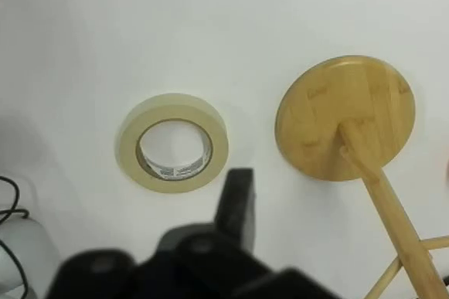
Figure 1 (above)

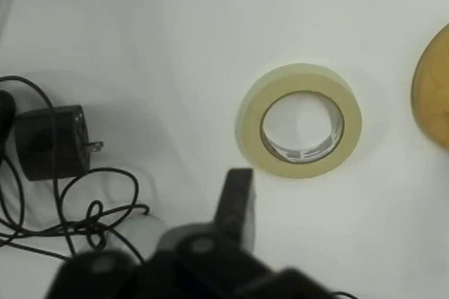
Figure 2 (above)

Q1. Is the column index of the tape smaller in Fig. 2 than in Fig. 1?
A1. no

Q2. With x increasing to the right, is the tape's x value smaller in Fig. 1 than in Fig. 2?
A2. yes

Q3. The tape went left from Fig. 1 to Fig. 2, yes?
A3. no

